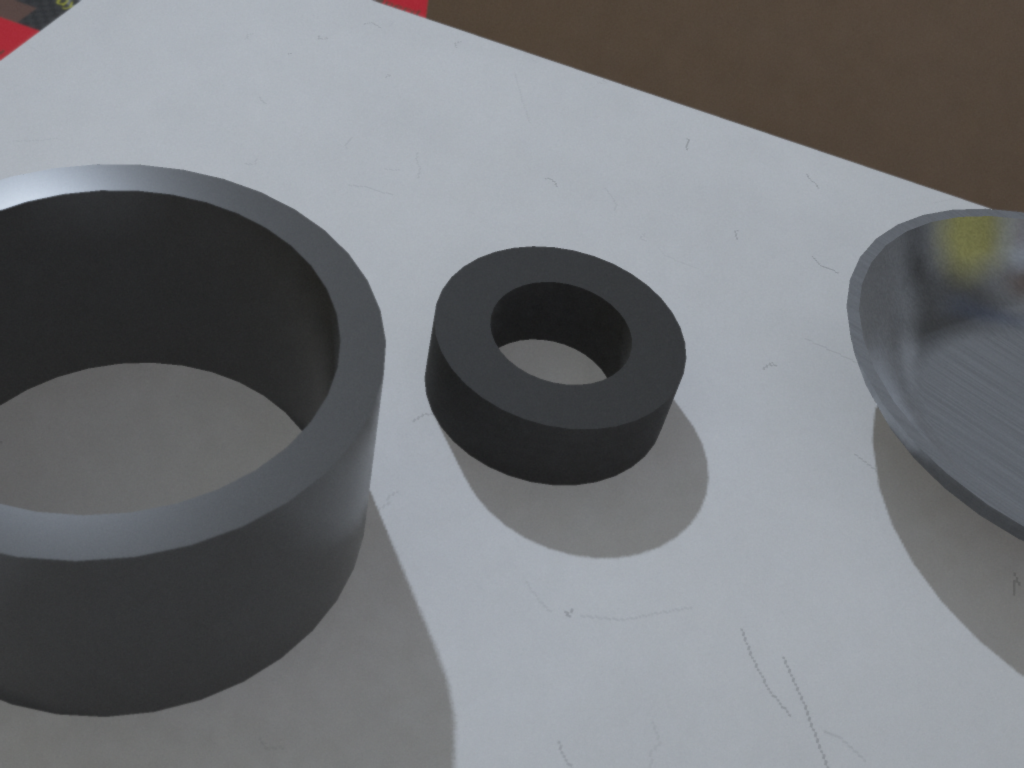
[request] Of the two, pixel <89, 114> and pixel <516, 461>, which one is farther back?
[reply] pixel <89, 114>
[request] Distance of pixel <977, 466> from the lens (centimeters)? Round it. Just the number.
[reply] 27
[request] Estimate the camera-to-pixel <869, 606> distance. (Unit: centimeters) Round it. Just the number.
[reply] 24
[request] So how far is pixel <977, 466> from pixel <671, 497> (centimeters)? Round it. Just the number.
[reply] 8
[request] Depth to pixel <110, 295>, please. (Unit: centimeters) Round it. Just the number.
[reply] 24
